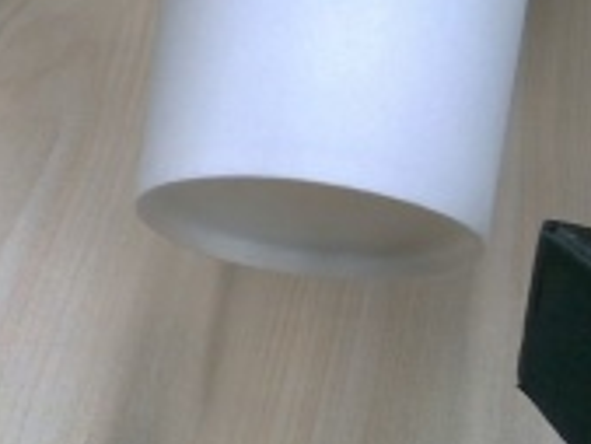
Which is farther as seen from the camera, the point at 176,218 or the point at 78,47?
the point at 78,47

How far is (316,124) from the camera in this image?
0.099m

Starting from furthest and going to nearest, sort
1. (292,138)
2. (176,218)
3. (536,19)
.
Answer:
(536,19) > (176,218) > (292,138)

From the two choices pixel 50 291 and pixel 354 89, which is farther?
pixel 50 291

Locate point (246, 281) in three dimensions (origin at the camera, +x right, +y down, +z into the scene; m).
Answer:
(-0.013, 0.015, 0.187)

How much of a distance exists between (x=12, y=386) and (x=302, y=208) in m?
0.091

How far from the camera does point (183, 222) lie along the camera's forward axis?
0.121 meters

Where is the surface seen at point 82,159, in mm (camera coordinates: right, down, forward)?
(-57, -17, 195)

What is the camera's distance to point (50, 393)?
0.163m

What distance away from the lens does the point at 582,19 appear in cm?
25.6

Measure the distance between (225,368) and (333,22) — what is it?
98 mm

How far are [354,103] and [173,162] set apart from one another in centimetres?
2.6

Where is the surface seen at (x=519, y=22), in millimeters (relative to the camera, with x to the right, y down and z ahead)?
(32, -29, 117)

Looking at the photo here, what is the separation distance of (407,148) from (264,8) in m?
0.026

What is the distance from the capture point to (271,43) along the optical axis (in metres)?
0.100

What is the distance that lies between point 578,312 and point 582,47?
0.593 ft

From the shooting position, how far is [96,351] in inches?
6.70

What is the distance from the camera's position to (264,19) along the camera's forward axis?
0.100m

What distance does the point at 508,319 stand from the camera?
0.642ft

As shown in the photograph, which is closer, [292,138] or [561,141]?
[292,138]

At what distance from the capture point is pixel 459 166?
4.19 inches

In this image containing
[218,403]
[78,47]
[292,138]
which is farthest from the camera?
[78,47]
